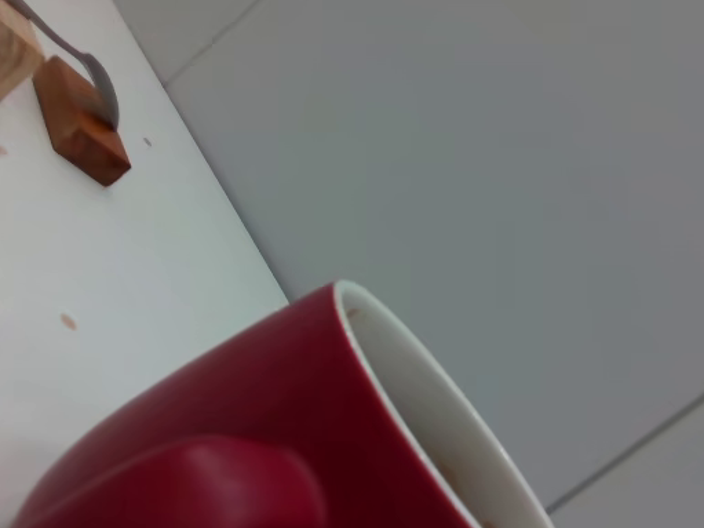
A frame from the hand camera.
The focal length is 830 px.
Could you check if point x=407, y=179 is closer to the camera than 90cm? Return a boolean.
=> true
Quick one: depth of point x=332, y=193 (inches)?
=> Estimated at 21.8in.
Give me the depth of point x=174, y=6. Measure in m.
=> I'd estimate 0.669m.
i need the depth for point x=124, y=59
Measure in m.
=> About 0.598m.
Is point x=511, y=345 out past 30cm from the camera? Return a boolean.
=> true
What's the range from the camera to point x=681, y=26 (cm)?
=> I'd say 47.7cm.
